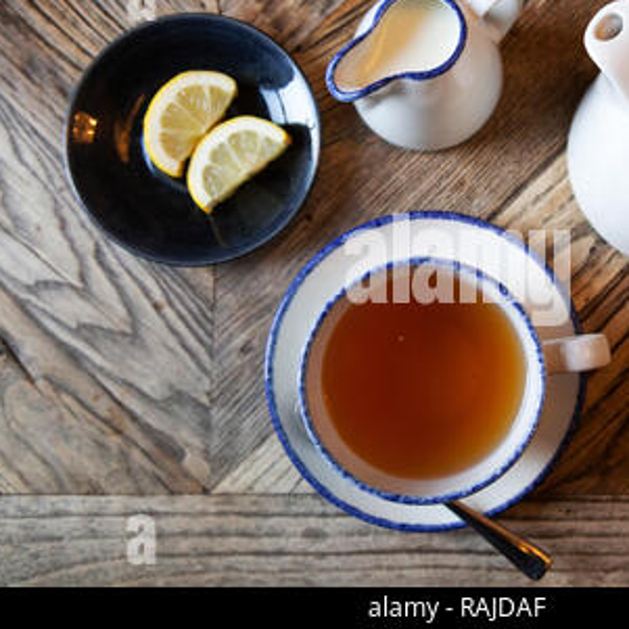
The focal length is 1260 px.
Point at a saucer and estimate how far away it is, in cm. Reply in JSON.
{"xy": [441, 245], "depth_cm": 60.3}
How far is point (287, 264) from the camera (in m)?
0.630
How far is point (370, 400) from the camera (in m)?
0.588
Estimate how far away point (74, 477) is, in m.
0.635
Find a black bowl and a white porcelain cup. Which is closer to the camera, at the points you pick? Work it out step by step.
Black bowl: at (161, 195), depth ≈ 63.1 cm
White porcelain cup: at (525, 410), depth ≈ 55.1 cm
Comparison: 55.1 < 63.1
Closer to the camera: white porcelain cup
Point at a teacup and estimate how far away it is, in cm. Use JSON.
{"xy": [400, 383], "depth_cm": 59.6}
